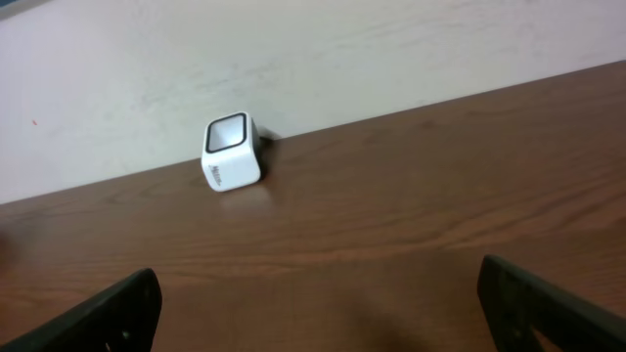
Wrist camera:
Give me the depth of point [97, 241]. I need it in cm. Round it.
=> About 50 cm from the camera.
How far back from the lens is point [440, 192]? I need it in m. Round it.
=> 0.37 m, roughly.
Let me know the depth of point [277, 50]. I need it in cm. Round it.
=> 54 cm or so.
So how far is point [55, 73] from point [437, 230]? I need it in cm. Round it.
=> The distance is about 72 cm.
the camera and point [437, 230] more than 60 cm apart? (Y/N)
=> N
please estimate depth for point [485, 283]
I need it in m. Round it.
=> Point [485, 283] sits about 0.09 m away.
